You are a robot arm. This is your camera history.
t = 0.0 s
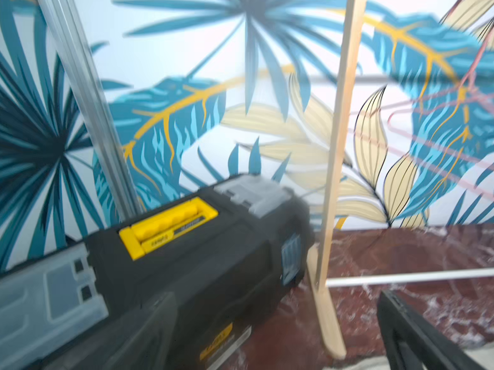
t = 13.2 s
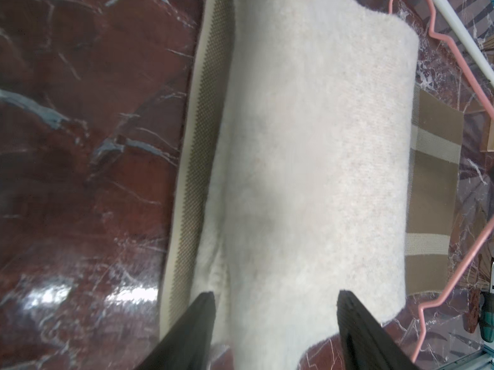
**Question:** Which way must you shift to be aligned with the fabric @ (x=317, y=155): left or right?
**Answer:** right

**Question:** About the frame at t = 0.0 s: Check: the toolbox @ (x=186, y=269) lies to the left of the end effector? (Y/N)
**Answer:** Y

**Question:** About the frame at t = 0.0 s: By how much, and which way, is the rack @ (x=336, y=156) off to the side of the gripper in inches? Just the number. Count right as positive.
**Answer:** 3.3

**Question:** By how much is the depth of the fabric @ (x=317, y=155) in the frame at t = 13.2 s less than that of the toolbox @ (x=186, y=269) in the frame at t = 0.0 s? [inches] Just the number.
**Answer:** 3.3

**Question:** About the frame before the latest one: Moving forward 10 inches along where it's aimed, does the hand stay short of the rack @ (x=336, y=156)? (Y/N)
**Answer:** N

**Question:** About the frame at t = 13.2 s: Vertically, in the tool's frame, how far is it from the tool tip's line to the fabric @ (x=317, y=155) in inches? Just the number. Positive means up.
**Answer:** 1.3

